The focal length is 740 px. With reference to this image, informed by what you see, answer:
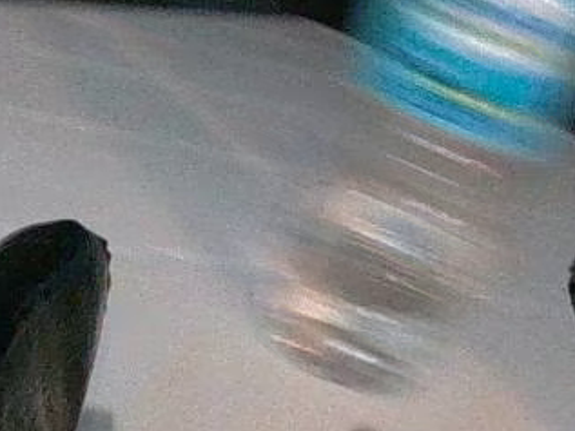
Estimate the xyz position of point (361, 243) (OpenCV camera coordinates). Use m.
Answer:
(0.022, 0.008, 0.222)

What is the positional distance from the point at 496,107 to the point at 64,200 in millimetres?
176

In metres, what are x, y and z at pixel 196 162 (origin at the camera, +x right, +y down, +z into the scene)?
(-0.045, -0.027, 0.367)

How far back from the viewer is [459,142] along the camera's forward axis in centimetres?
19.7

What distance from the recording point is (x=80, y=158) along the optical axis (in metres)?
0.330

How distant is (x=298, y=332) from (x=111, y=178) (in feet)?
0.410

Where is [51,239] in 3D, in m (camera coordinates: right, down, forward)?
(-0.028, 0.003, 0.089)

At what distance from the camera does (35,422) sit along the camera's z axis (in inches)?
2.92

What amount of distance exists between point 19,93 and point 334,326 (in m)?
0.231

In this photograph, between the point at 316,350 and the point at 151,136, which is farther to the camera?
the point at 151,136

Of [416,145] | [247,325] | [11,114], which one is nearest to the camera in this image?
[416,145]

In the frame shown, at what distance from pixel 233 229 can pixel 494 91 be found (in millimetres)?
151

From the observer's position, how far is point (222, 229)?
12.19 inches

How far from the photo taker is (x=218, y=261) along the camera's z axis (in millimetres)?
282

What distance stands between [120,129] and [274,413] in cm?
20.8

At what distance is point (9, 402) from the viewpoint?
0.068m

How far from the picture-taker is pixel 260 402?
215mm

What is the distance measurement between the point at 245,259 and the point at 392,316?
81 mm

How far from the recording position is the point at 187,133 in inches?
15.71

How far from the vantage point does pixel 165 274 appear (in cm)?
26.3

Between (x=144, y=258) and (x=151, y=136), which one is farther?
(x=151, y=136)

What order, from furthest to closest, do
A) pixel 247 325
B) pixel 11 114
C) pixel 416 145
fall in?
pixel 11 114, pixel 247 325, pixel 416 145

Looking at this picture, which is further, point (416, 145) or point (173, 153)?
point (173, 153)
